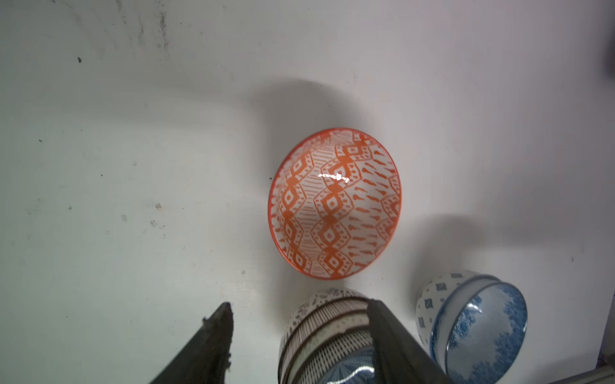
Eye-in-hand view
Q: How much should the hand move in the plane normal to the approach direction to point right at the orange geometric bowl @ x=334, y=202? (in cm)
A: 3.2 cm to the right / 2.4 cm down.
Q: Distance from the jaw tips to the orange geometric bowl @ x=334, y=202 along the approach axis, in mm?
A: About 131 mm.
